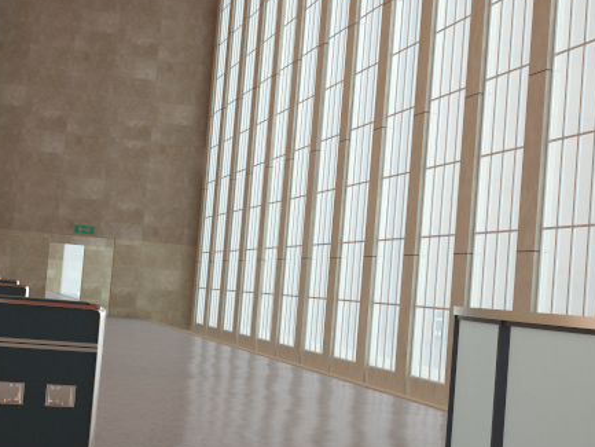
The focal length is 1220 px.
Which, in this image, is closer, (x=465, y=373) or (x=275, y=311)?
(x=465, y=373)

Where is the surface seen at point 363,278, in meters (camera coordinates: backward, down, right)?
(-33.17, 1.50, 1.80)

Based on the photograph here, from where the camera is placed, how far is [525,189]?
23730 mm

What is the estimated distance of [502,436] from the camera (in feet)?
31.5

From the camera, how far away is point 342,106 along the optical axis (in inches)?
1444

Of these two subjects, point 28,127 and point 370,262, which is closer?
point 370,262

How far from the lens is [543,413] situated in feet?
28.8

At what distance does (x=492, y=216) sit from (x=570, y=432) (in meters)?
17.4

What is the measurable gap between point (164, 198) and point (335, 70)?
22.0 meters

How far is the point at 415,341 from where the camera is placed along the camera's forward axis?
2924 cm

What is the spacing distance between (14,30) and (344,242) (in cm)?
2770

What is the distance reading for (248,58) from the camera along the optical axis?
51.9 meters

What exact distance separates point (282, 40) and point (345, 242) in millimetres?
12860

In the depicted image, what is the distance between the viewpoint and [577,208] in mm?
21873

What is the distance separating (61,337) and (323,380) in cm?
1592

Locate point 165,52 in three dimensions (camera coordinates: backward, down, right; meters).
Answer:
(-58.90, -8.25, -6.38)

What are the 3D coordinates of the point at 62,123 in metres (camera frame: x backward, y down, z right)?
(-57.50, -4.73, -11.08)

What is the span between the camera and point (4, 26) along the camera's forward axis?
56979 millimetres

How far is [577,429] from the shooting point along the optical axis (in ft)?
27.1

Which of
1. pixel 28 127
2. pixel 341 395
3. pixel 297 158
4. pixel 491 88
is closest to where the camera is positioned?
pixel 341 395

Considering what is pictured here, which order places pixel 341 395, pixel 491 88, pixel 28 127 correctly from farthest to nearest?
pixel 28 127 > pixel 491 88 > pixel 341 395

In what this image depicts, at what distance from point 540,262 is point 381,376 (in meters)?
9.04

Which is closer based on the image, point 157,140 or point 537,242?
point 537,242
